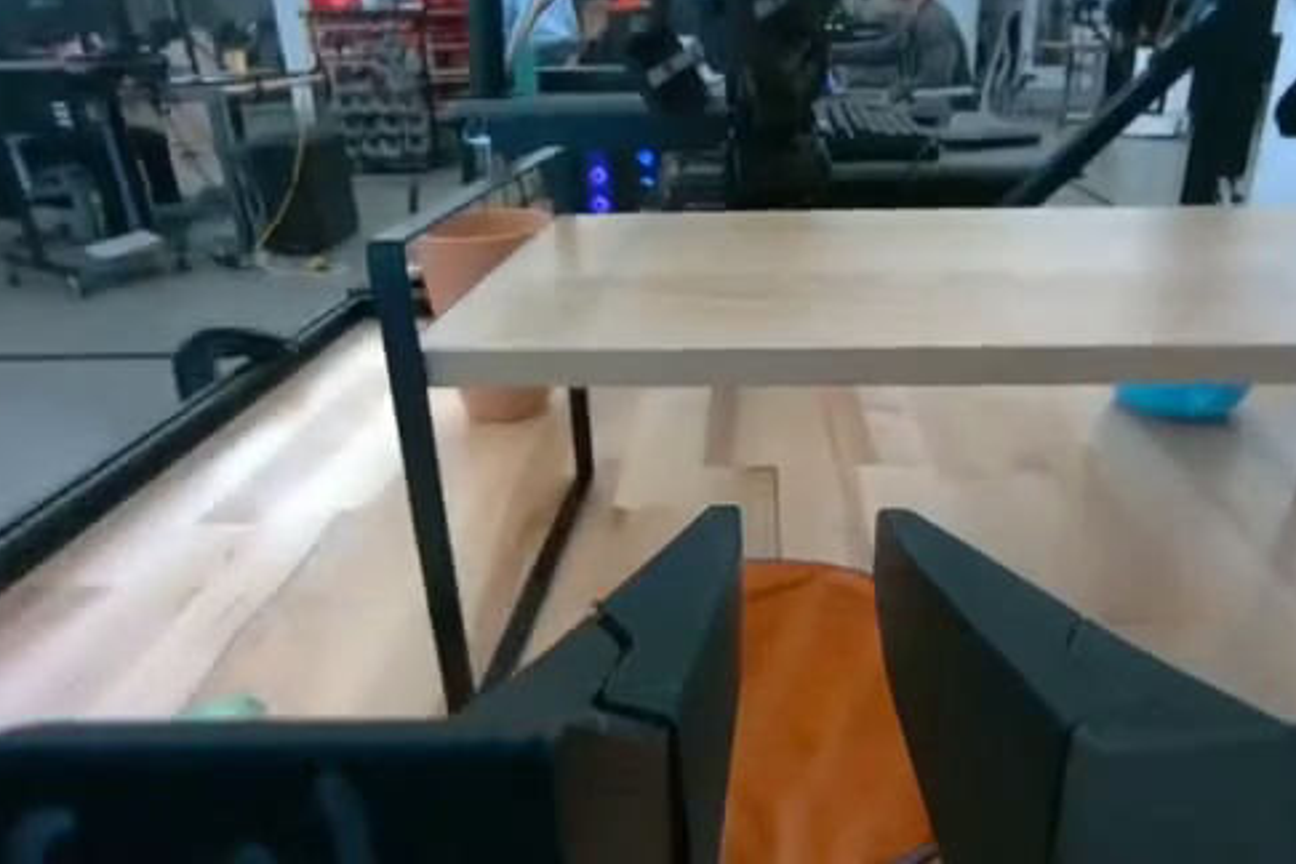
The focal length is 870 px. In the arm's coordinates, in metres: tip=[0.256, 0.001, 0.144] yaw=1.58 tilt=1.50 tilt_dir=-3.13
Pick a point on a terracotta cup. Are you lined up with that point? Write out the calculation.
Terracotta cup: at (454, 265)
Spot straight below the gripper: below the image
Error right in the image: about -0.178 m
Error up in the image: about 0.404 m
Image right, in the arm's axes = (cos(yaw), sin(yaw)) = (cos(1.58), sin(1.58)) = (-0.009, 1.000)
Image up, in the arm's axes = (-sin(yaw), cos(yaw)) = (-1.000, -0.009)
Move = error right * image right + error up * image up = -0.178 * (-0.009, 1.000) + 0.404 * (-1.000, -0.009) = (-0.402, -0.182) m
Target = tip + move = (0.256, 0.001) + (-0.402, -0.182) = (-0.146, -0.181) m
Distance to move = sqrt((-0.402)^2 + (-0.182)^2) = 0.441 m
Lined up (within 0.02 m)? 0.441 >= 0.02, so no
